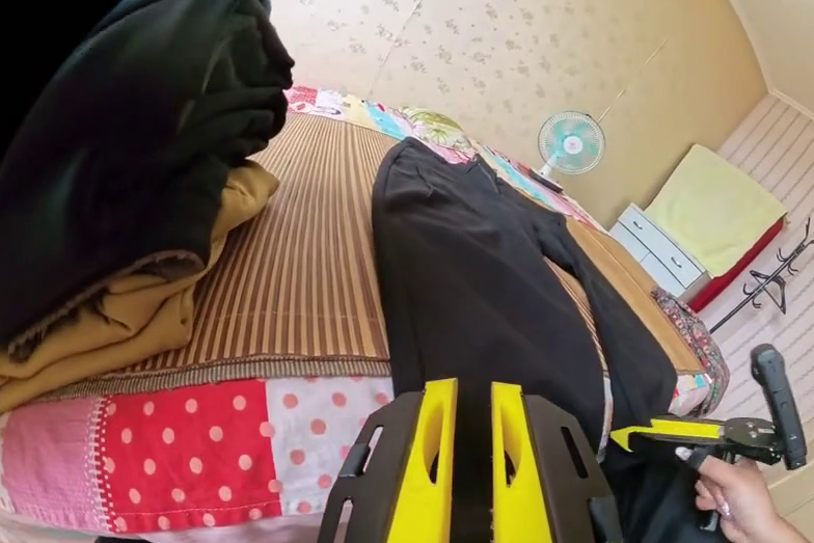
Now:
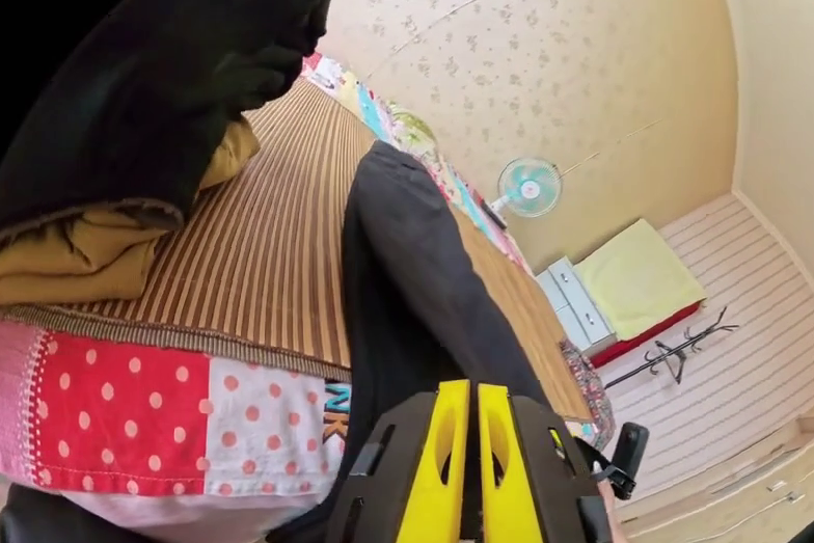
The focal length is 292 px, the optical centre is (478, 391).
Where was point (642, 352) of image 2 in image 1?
[739, 286]
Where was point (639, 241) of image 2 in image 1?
[701, 168]
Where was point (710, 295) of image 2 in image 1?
[790, 208]
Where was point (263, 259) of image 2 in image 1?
[306, 277]
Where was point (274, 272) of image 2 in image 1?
[321, 286]
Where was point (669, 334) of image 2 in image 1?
[761, 261]
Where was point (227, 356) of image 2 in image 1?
[282, 376]
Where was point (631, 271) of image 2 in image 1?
[704, 201]
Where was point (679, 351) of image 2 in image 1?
[776, 277]
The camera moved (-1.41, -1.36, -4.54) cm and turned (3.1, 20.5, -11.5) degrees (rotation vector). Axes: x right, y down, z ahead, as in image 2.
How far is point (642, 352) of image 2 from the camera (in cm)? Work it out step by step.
Same point in image 1: (739, 286)
Lens distortion: too large to triangulate
Depth by eye ≈ 311.3 cm
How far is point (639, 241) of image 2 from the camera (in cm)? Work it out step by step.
Same point in image 1: (701, 168)
Lens distortion: too large to triangulate
Depth by eye ≈ 286.8 cm
